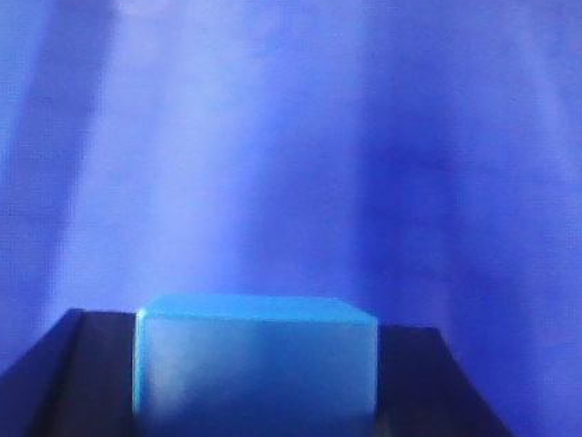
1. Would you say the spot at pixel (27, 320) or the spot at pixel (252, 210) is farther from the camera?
the spot at pixel (252, 210)
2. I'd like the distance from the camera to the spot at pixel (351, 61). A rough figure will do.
approx. 383 millimetres
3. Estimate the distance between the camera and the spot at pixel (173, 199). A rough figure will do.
approx. 322 millimetres
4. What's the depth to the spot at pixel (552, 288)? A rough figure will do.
approx. 345 millimetres
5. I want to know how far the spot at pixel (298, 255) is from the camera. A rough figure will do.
approx. 324 millimetres
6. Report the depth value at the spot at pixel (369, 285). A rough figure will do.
approx. 325 millimetres
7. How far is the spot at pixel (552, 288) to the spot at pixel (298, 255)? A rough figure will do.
approx. 125 millimetres
